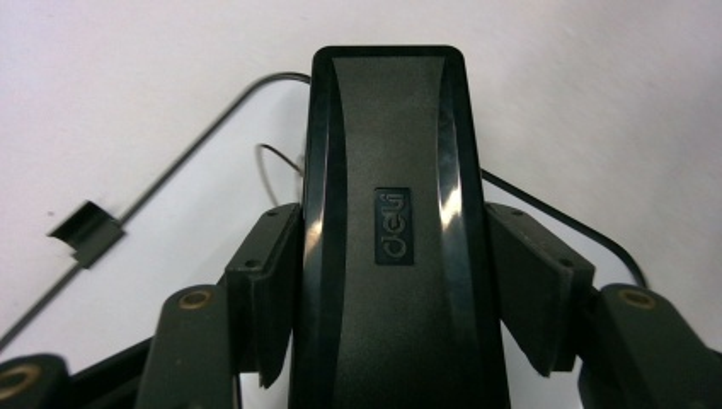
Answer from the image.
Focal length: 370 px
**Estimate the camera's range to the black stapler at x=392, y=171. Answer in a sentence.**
The picture puts the black stapler at x=392, y=171 at a depth of 9.1 cm.

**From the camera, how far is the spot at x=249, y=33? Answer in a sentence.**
The spot at x=249, y=33 has a depth from the camera of 17.0 cm.

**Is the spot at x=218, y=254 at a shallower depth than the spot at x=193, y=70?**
yes

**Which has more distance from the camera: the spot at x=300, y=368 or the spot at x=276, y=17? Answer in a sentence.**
Of the pair the spot at x=276, y=17 and the spot at x=300, y=368, the one farther out is the spot at x=276, y=17.

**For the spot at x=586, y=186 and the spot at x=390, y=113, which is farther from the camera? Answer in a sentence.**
In terms of distance to the camera, between the spot at x=586, y=186 and the spot at x=390, y=113 the larger belongs to the spot at x=586, y=186.

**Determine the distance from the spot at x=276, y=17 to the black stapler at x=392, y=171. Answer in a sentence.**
Measured in 3D, the distance from the spot at x=276, y=17 to the black stapler at x=392, y=171 is 12.4 cm.

